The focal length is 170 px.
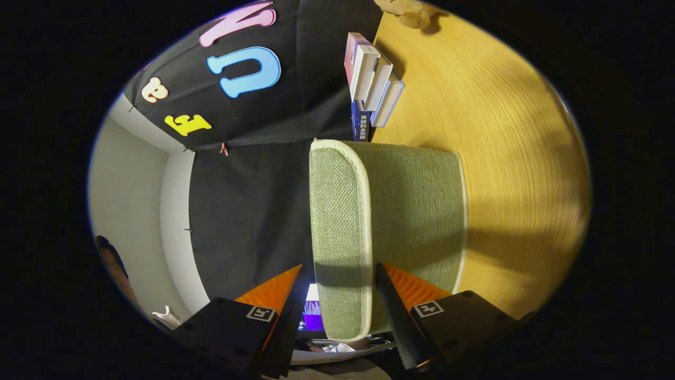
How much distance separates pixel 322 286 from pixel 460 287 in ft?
0.63

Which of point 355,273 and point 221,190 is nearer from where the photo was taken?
point 355,273

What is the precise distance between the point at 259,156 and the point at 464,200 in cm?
118.8

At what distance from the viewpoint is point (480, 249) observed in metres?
0.15

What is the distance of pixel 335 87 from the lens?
639 mm

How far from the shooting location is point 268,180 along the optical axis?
3.391 ft

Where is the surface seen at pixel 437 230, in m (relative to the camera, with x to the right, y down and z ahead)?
(0.102, 0.042, 0.165)

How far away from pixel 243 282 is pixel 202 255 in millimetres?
420

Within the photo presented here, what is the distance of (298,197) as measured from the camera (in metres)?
1.01

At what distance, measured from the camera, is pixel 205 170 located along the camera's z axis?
1.05 m

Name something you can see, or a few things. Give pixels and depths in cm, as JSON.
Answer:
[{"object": "black cloth wall", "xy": [248, 211], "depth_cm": 99.9}, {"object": "green fabric box", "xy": [387, 232], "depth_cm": 15.4}]

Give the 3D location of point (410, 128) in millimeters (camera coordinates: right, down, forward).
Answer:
(129, -149, 289)

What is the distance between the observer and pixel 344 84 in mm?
618

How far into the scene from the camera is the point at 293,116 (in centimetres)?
86.0

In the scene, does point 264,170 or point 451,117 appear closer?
point 451,117

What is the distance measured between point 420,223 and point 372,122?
0.33 meters

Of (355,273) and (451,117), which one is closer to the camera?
(355,273)

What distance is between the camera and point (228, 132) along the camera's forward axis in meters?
0.91
